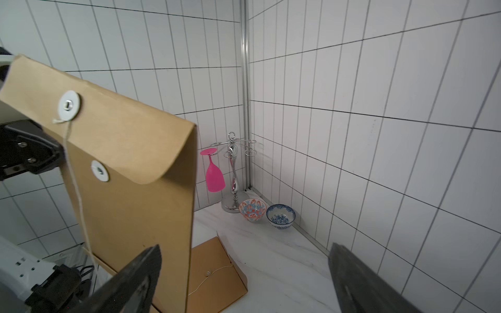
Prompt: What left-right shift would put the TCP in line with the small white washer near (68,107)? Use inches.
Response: Left: 6.0 inches.

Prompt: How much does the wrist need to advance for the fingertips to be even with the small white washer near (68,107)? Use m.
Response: 0.089 metres.

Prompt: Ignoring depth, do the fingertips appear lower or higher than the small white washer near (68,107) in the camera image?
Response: Lower.

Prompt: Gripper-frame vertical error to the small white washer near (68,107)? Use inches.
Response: Up: 2.2 inches.

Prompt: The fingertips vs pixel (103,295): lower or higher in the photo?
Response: Higher.

